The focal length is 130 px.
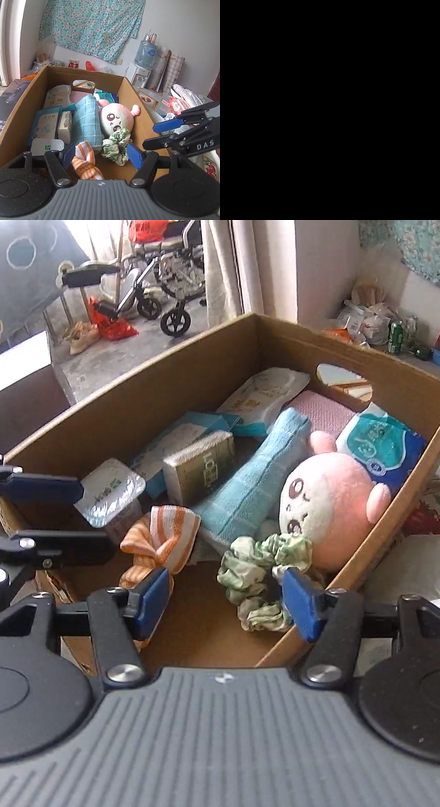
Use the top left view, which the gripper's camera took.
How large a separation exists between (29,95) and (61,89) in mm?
153

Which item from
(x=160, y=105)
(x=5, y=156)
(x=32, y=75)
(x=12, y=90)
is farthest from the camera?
(x=32, y=75)

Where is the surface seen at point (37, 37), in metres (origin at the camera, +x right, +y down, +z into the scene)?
(-1.011, -1.066, 1.411)

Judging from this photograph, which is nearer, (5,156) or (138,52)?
(5,156)

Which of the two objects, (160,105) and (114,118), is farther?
(160,105)

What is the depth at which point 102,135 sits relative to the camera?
12.66 inches

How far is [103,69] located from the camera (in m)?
1.765

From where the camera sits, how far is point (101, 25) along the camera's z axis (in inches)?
59.38

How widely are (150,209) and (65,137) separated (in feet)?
0.798

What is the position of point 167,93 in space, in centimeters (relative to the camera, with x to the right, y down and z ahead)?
(99.7, -28.8, 204.7)

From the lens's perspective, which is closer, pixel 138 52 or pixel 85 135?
pixel 85 135

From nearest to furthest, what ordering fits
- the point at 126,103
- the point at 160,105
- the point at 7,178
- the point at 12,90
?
the point at 7,178 < the point at 126,103 < the point at 12,90 < the point at 160,105

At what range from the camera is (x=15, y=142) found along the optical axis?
0.178 meters

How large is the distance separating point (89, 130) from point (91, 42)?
66.07 inches

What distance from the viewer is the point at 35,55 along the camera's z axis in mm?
1498

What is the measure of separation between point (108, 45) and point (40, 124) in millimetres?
1710

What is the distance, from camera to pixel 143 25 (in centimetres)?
154.9

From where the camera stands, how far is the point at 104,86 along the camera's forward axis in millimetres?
463

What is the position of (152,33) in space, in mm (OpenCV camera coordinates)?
(659, -1163, 1625)

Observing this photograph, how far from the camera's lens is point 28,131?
24.6cm

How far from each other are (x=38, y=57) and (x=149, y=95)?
1603 millimetres

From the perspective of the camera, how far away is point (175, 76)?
186.7 cm

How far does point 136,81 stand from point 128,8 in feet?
3.685
